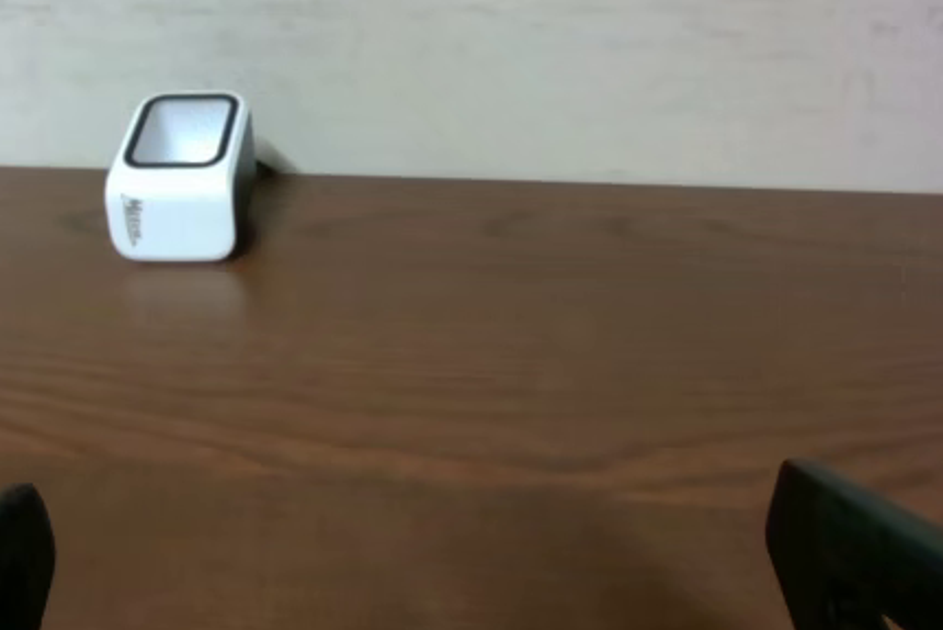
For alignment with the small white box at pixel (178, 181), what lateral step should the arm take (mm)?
Estimate: 144 millimetres to the left.
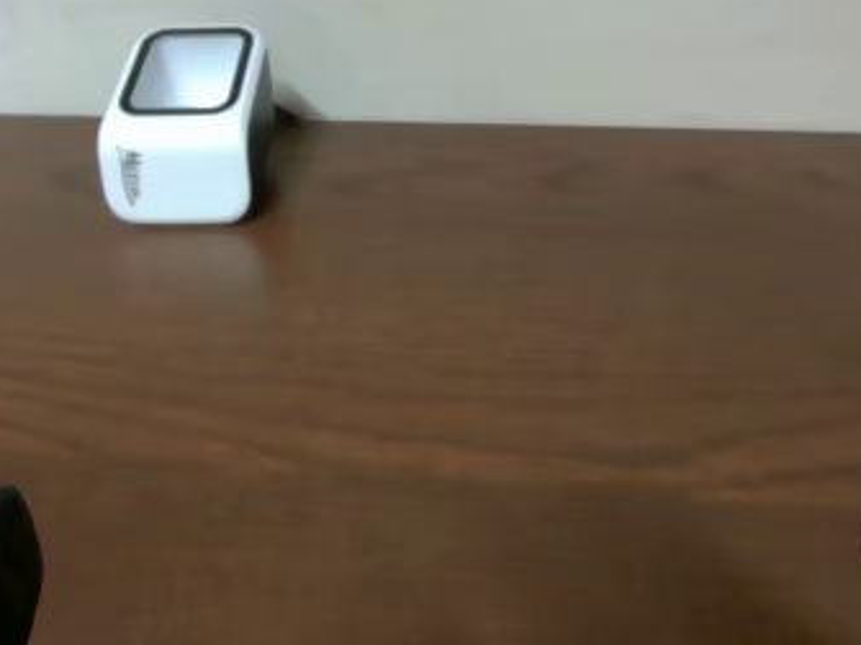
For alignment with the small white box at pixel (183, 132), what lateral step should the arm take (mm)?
Estimate: 144 millimetres to the left.
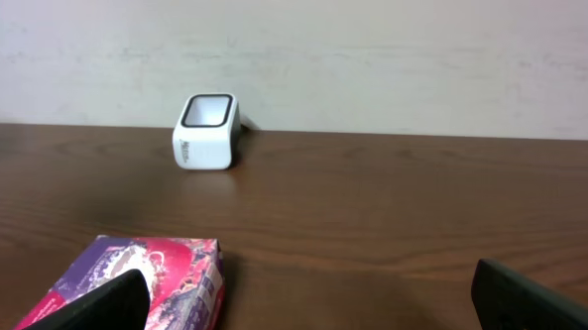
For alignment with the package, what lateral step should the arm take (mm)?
Estimate: 97 millimetres to the left.
